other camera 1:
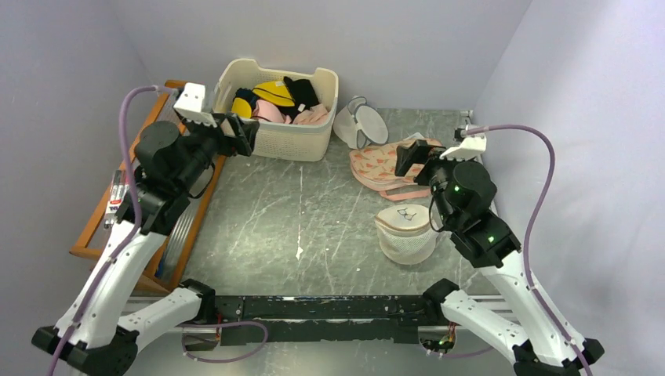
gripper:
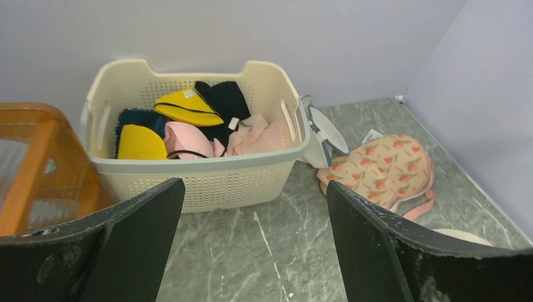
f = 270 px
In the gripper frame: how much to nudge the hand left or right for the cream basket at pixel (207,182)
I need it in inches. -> left 3.8 inches
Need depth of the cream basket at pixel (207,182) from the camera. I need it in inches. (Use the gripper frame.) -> 18.4 inches
